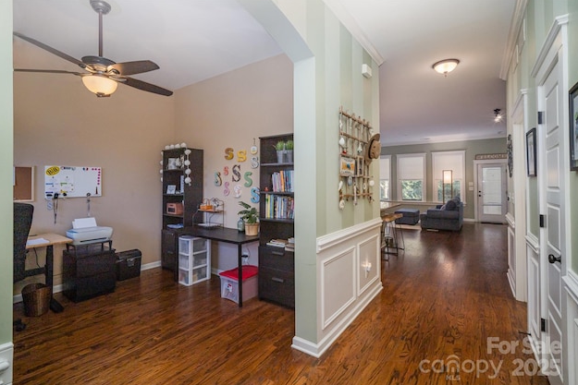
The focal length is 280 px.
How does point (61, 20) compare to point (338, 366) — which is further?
point (61, 20)

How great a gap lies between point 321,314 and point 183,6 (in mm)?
2907

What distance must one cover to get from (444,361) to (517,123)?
8.53 ft

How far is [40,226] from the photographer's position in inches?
131

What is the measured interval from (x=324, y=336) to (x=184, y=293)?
1.90 m

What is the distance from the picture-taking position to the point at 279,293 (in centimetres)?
300

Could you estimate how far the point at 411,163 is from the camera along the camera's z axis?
33.8 feet

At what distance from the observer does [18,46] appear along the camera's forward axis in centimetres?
314

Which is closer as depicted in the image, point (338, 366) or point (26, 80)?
point (338, 366)

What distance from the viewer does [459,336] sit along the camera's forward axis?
2.37 metres

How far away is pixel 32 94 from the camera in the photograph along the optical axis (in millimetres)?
3251

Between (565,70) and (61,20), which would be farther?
(61,20)

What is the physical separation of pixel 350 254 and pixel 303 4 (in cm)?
211

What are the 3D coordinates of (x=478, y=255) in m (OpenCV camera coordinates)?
(3.40, 1.13, 5.11)

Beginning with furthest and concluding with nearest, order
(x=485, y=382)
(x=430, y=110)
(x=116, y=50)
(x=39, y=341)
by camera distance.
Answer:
(x=430, y=110), (x=116, y=50), (x=39, y=341), (x=485, y=382)

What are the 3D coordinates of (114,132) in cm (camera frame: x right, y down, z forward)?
(-248, -85, 401)

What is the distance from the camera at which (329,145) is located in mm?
2334

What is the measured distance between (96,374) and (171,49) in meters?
3.26

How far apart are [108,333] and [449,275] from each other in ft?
13.4

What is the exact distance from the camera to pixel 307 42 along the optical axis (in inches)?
81.8

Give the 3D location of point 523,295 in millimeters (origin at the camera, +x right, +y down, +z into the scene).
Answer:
(2517, 1110, 3057)

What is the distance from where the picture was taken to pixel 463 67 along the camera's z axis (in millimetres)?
3725

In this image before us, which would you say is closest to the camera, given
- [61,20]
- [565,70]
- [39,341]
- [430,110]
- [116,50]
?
[565,70]
